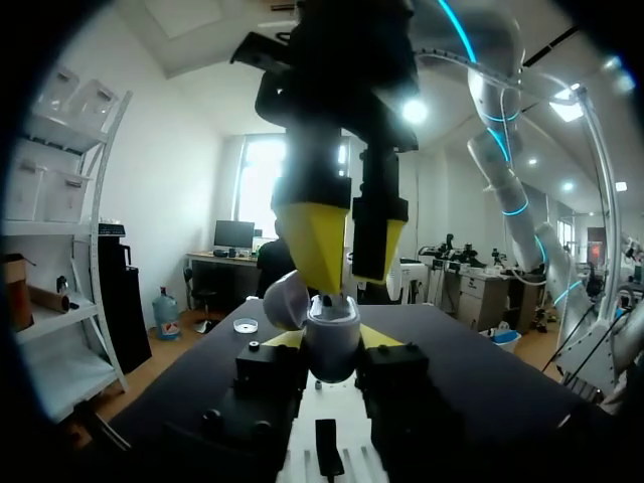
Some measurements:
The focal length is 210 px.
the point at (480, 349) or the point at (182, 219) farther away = The point at (182, 219).
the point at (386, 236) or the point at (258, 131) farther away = The point at (258, 131).
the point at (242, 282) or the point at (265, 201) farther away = The point at (265, 201).
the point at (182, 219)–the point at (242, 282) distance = 3.5 ft.
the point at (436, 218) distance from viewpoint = 9.7 ft.
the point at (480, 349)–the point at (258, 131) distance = 11.1 ft.
